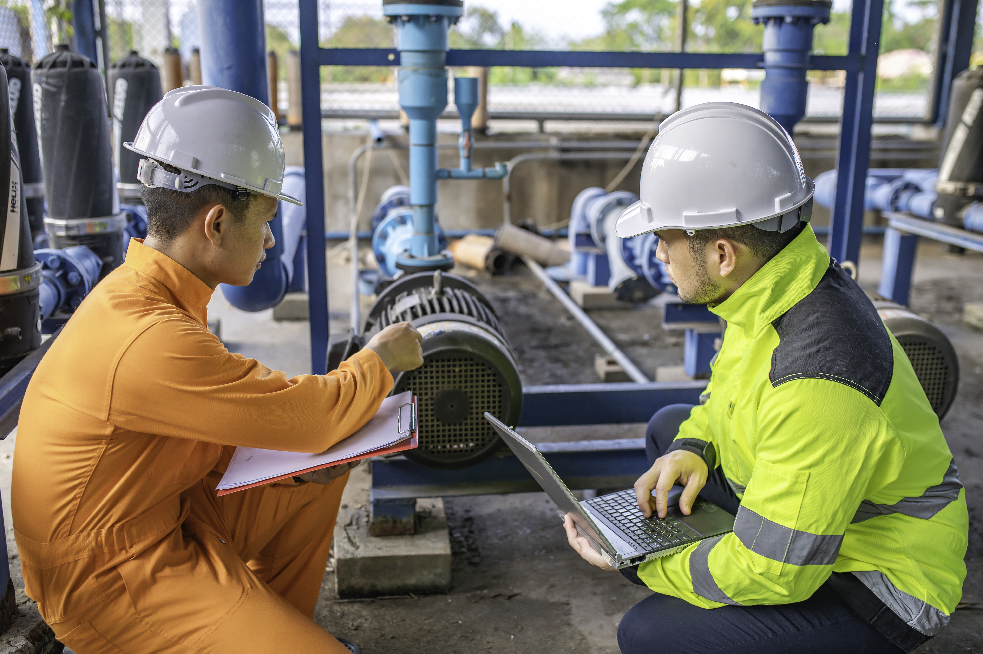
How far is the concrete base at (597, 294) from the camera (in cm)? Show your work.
Edge pixels: (569, 291), (632, 306)
Real span ≈ 34.5 cm
Span in pixels = sqrt((632 - 569)^2 + (306 - 291)^2) = 65 px
Focal length ≈ 950 px
Depth = focal length * real span / span in pixels = 950 * 34.5 / 65 = 504.2 cm
